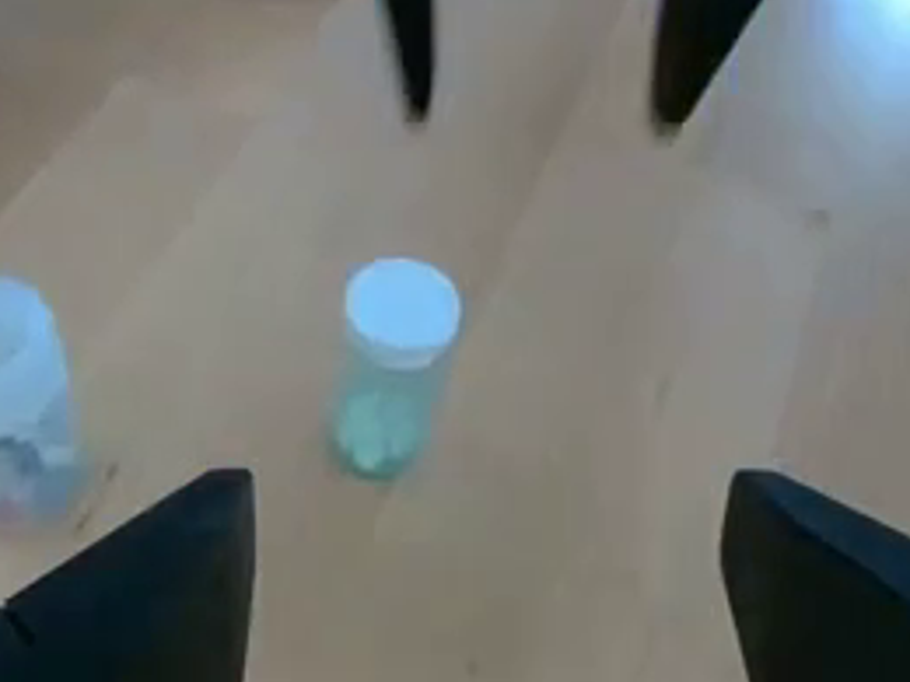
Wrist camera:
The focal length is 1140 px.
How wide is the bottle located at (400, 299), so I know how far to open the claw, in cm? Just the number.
2.4

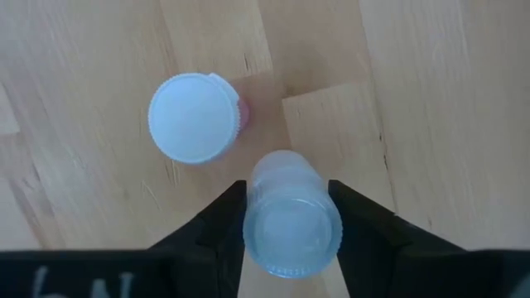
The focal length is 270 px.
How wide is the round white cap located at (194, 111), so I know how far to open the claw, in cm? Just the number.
2.7

